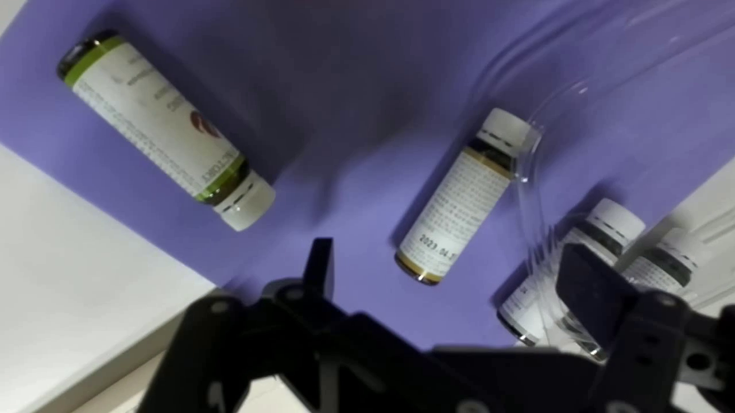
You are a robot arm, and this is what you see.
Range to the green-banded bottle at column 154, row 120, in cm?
About 14.0 cm.
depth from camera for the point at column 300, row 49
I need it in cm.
Roughly 16.1 cm.
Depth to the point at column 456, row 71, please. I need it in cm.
17.5 cm, roughly.
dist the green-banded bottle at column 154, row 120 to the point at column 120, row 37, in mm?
Best guess: 29 mm.
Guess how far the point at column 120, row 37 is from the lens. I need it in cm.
The camera is 13.9 cm from the point at column 120, row 37.
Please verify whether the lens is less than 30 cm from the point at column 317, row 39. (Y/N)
Y.
